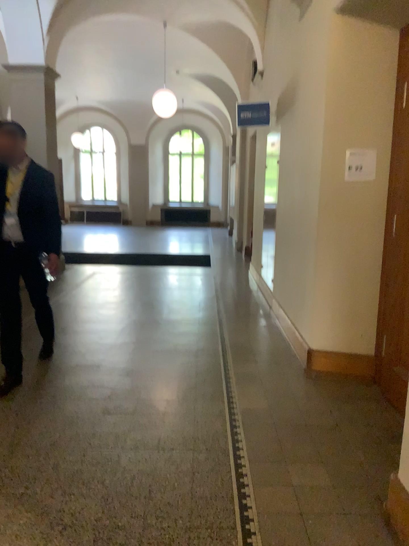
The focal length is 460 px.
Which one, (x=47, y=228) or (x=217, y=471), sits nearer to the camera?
(x=217, y=471)

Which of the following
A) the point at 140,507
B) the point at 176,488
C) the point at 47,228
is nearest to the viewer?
the point at 140,507

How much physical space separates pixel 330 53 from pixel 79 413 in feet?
10.0

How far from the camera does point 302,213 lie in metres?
3.91

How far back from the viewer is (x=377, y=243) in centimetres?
338

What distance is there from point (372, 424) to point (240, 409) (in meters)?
0.83

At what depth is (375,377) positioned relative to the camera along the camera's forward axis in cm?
341

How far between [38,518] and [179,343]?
236 centimetres

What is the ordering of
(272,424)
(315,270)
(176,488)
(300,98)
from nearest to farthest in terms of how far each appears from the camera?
(176,488), (272,424), (315,270), (300,98)

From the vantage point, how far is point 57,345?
410cm

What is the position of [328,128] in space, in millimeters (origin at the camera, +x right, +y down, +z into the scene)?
(917, -1023, 3354)

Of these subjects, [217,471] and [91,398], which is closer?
[217,471]

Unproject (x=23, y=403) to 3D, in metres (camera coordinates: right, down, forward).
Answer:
(-1.21, 0.91, 3.06)

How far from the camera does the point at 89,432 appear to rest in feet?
8.86

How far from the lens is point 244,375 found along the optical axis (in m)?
3.58

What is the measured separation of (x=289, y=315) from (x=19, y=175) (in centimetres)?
284

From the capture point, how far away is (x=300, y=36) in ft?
13.2

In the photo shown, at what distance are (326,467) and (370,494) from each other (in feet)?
0.87

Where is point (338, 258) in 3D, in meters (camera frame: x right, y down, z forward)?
(1.03, -0.07, 3.46)

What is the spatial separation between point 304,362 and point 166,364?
113cm

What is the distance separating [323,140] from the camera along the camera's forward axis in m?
3.39

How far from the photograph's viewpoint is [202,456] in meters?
2.47

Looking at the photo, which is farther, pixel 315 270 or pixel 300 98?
pixel 300 98
